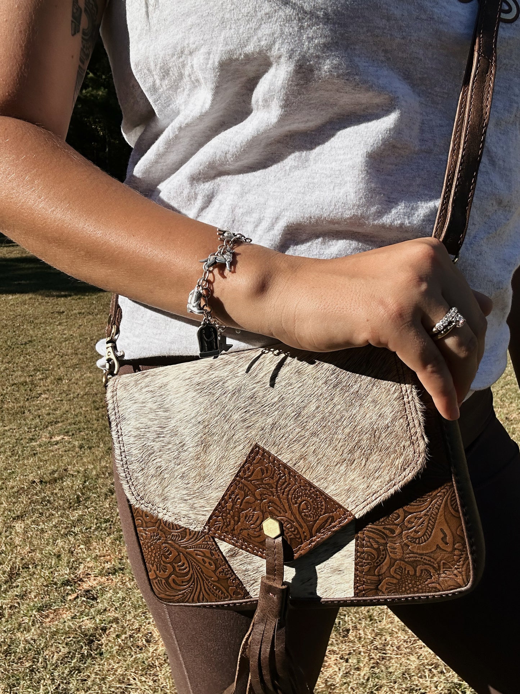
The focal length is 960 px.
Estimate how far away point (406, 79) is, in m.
0.610
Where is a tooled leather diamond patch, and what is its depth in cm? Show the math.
Position in the image: (274, 502)
Edges: (220, 499), (352, 517)
Apparent size = sqrt((352 - 220)**2 + (517 - 499)**2) = 133 px
Real size ~ 8.9 cm
Depth = focal length * real size / apparent size = 960 * 8.9 / 133 = 64.2 cm
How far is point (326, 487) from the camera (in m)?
0.638
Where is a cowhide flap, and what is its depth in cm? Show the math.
Position in the image: (276, 418)
Edges: (115, 446), (423, 426)
Apparent size = sqrt((423 - 115)**2 + (446 - 426)**2) = 309 px
Real size ~ 20.6 cm
Depth = focal length * real size / apparent size = 960 * 20.6 / 309 = 64.0 cm
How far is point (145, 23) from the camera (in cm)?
62.6
